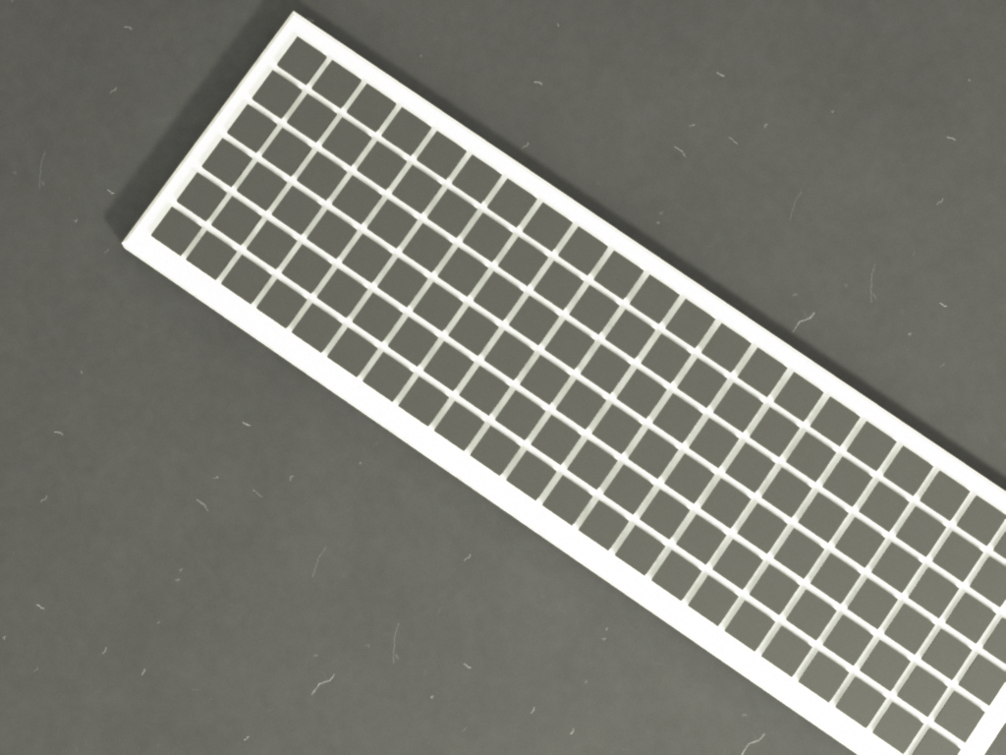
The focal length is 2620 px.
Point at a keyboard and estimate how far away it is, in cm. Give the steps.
Position in the image: (596, 397)
Endpoints: (531, 529), (699, 285)
Apparent size = sqrt((699 - 531)^2 + (529 - 285)^2) = 296 px
Actual size ≈ 13.0 cm
Distance = focal length * actual size / apparent size = 2620 * 13.0 / 296 = 115.1 cm
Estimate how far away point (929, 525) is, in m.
1.132
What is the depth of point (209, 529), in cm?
114.7
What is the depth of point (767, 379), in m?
1.143
